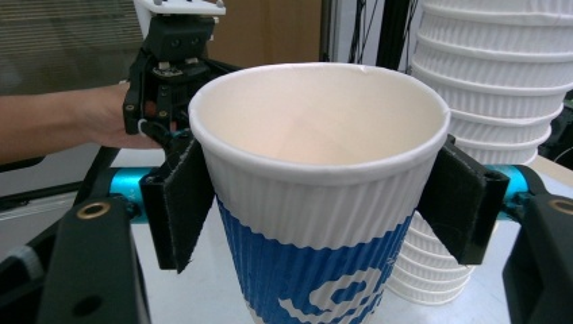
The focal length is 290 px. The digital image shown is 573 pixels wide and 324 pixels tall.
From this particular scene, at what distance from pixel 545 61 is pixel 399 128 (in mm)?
88

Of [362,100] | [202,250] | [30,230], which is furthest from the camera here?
[30,230]

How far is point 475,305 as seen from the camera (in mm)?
229

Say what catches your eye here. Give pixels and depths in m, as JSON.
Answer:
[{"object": "cup", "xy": [318, 177], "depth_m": 0.058}]

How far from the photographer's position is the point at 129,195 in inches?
3.13

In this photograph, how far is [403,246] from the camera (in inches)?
8.38

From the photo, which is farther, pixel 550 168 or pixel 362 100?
pixel 550 168

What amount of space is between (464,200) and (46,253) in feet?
0.335

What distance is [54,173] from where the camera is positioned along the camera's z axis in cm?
167.2

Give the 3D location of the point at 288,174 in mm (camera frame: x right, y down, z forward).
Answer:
(0, 3, 59)

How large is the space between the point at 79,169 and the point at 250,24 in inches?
52.17

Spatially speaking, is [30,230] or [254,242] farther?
[30,230]

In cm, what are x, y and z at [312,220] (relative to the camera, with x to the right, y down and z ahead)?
(0.6, 1.3, 6.5)

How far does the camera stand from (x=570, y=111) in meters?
1.192

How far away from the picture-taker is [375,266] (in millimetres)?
80

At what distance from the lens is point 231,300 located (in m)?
0.239

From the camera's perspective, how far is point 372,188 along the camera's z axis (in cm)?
6.2

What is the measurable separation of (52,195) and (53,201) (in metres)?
0.067
